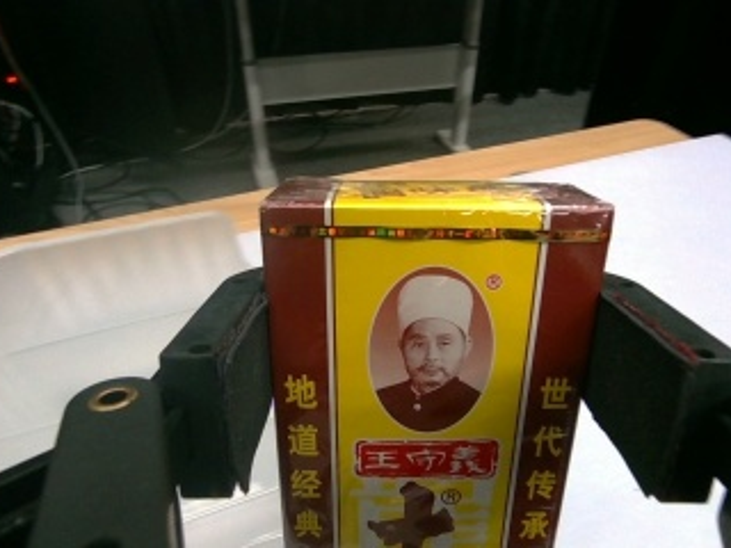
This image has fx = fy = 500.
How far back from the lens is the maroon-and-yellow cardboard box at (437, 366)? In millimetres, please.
86mm

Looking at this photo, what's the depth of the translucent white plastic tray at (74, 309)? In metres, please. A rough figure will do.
0.27m

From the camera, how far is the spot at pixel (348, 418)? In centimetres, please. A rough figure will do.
9cm

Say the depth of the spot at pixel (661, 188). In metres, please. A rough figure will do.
0.46m

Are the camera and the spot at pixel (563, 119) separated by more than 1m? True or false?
true

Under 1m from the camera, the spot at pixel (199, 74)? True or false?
false

